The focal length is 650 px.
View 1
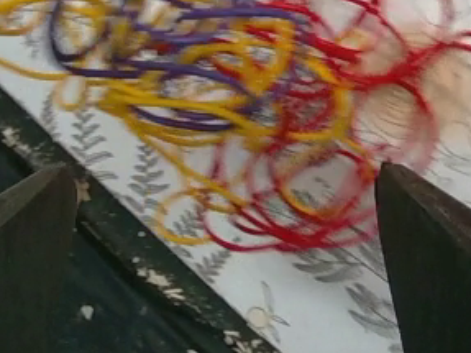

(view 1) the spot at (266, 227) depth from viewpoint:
0.25 m
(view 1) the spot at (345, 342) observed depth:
0.24 m
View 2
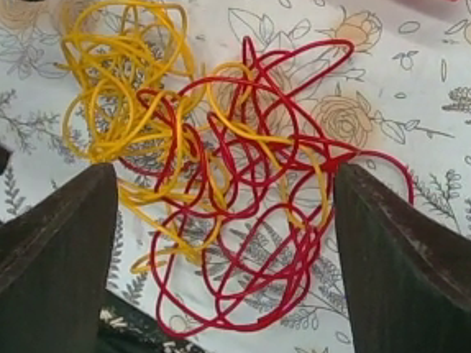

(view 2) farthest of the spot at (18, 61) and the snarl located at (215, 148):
The spot at (18, 61)
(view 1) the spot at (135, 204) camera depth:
0.27 m
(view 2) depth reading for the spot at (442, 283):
0.08 m
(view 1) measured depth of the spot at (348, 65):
0.24 m
